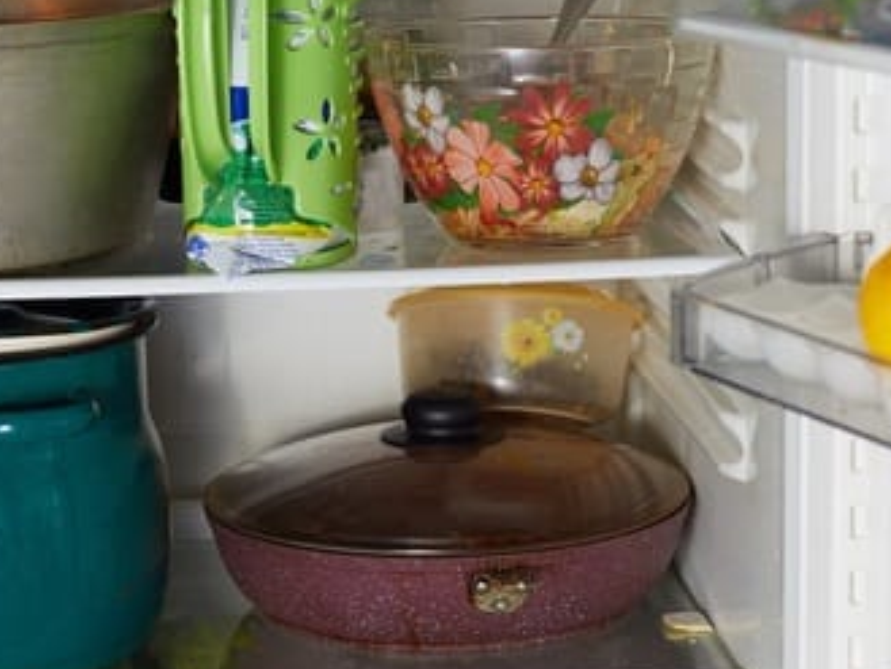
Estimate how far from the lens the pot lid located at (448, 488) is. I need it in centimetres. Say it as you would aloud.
two hundred seventeen centimetres

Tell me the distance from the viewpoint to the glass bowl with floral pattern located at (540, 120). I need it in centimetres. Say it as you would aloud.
two hundred seven centimetres

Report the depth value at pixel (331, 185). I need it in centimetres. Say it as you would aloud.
two hundred four centimetres

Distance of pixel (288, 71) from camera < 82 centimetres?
no

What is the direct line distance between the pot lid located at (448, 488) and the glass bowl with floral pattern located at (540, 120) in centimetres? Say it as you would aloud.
twenty-one centimetres

